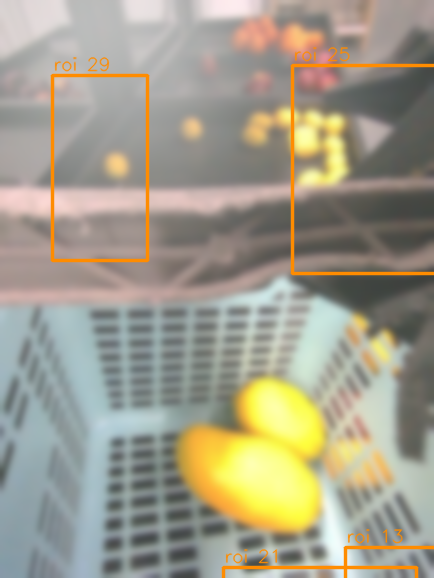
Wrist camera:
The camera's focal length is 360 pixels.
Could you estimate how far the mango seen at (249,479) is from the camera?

23.4 cm.

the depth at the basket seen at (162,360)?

29.0 cm.

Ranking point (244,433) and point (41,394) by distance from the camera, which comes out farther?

Point (244,433).

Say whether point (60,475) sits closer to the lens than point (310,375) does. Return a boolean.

True

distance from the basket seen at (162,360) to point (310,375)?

13.2 cm.

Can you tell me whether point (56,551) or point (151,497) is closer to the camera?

Point (56,551).

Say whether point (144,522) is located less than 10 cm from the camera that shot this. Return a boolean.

False

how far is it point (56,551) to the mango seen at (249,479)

12.0 cm.

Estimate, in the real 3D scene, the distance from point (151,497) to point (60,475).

8.6 cm.

